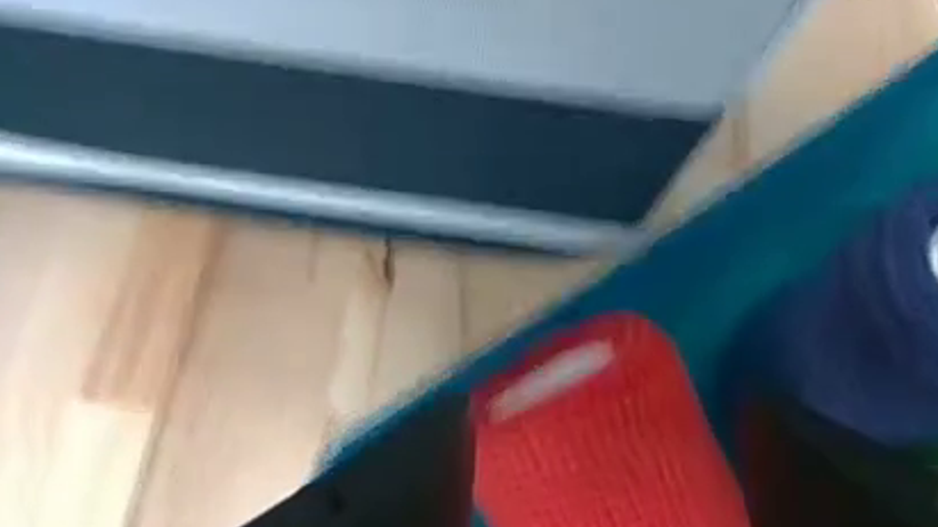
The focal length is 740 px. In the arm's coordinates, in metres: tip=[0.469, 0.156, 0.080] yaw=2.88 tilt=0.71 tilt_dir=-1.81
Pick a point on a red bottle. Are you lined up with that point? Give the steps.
Red bottle: at (610, 514)
Going straight down, the gripper lands at: (610, 428)
Offset right in the image: about 0.000 m
Offset up in the image: about -0.012 m
Image right, in the arm's axes = (cos(yaw), sin(yaw)) = (cos(2.88), sin(2.88)) = (-0.966, 0.259)
Image up, in the arm's axes = (-sin(yaw), cos(yaw)) = (-0.259, -0.966)
Move = offset right * image right + offset up * image up = 0.000 * (-0.966, 0.259) + (-0.012) * (-0.259, -0.966) = (0.003, 0.012) m
New position = tip + move = (0.469, 0.156) + (0.003, 0.012) = (0.472, 0.168) m
Distance to move = sqrt(0.003^2 + 0.012^2) = 0.012 m
Lined up (within 0.02 m)? 0.012 < 0.02, so yes
